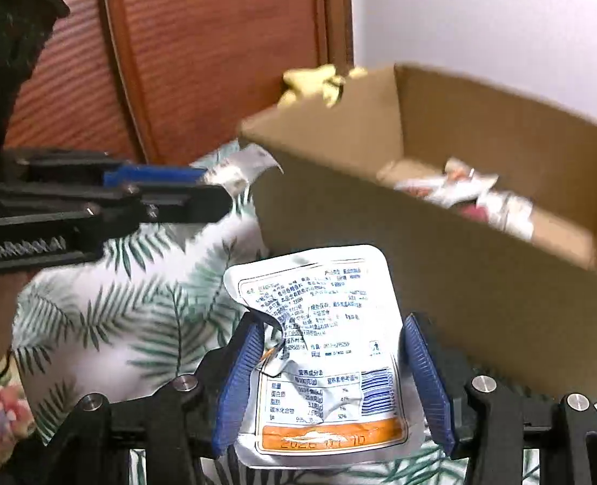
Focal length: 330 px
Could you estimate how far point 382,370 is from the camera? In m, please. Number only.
0.110
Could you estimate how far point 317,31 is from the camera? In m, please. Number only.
0.991
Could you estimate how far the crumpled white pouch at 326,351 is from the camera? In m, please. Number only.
0.114
